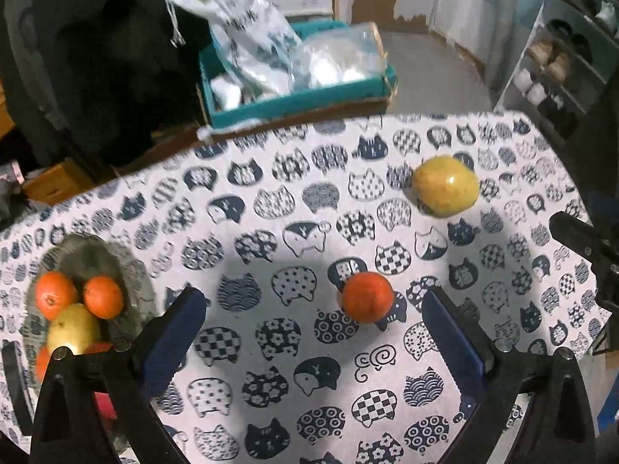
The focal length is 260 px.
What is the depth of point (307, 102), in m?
0.406
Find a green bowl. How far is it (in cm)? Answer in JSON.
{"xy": [99, 262], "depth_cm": 23.6}
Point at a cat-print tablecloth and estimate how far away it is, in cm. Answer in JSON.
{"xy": [270, 352], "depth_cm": 19.8}
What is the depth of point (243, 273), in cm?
22.9
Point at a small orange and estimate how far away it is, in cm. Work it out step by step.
Pixel: (367, 297)
Edge pixels: (354, 321), (378, 273)
Span in the image = √((378 - 354)² + (321 - 273)²) = 54 px
Actual span ≈ 4.4 cm
Distance from the camera = focal length × actual span / span in the image = 260 × 4.4 / 54 = 21.2 cm
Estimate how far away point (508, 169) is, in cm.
31.0
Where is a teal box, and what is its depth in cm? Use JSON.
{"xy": [296, 95], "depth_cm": 38.7}
